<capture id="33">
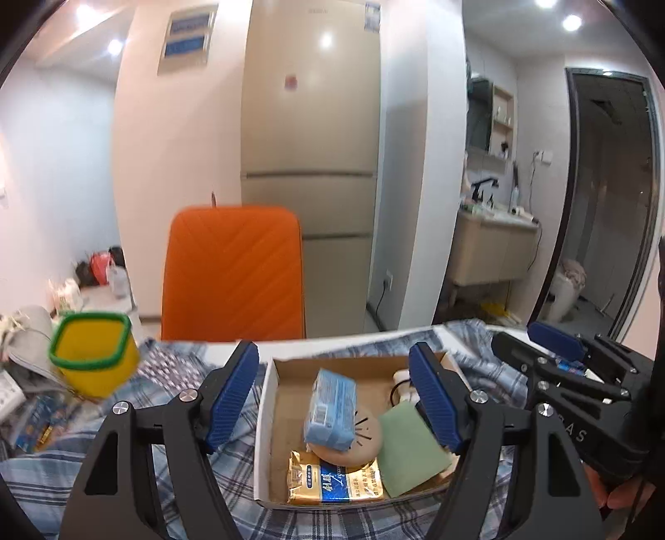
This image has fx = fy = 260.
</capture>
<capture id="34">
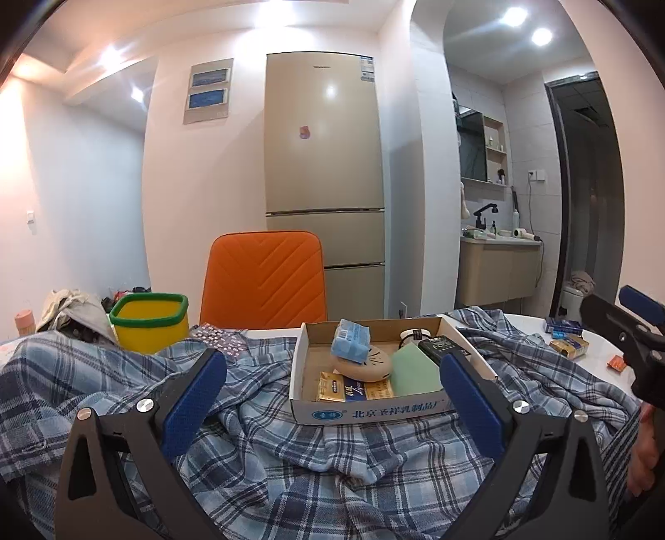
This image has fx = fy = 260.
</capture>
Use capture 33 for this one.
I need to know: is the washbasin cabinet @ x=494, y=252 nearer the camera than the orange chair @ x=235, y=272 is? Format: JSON {"estimate": false}
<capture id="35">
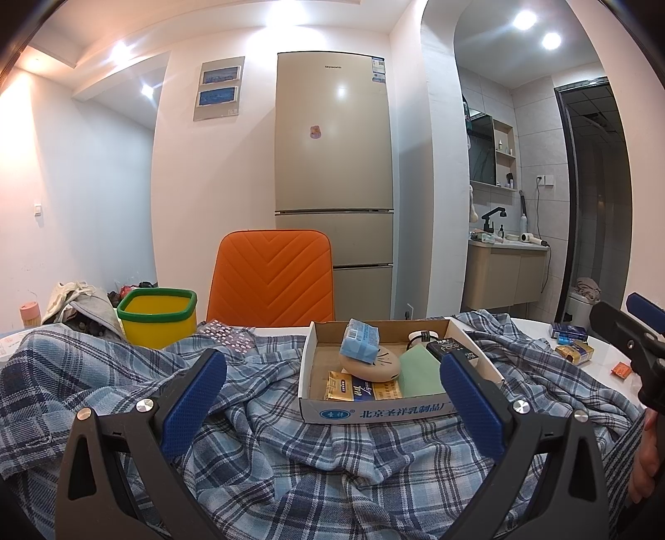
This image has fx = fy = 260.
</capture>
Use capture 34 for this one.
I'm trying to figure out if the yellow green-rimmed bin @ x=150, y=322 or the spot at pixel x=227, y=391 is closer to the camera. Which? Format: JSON {"estimate": "spot at pixel x=227, y=391"}
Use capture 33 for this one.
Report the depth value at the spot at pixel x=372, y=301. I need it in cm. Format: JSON {"estimate_cm": 173.3}
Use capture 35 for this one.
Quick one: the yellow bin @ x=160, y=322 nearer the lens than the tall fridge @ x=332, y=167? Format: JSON {"estimate": true}
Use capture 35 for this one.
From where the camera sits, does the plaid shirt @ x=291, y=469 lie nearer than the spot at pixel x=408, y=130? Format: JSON {"estimate": true}
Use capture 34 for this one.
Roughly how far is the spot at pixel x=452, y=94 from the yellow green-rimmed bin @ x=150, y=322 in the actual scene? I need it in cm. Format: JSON {"estimate_cm": 173.9}
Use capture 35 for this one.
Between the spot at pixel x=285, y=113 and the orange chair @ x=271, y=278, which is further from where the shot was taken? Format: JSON {"estimate": "spot at pixel x=285, y=113"}
